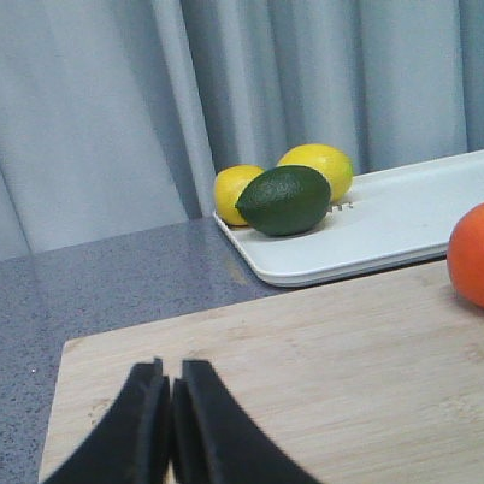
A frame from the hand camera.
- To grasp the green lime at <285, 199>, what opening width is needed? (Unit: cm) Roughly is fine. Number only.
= 8
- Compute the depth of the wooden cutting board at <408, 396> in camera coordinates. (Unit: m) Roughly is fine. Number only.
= 0.26
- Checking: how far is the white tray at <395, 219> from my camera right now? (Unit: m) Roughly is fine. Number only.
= 0.54
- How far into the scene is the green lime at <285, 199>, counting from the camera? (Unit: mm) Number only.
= 525
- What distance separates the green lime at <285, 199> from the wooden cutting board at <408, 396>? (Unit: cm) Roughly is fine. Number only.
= 29
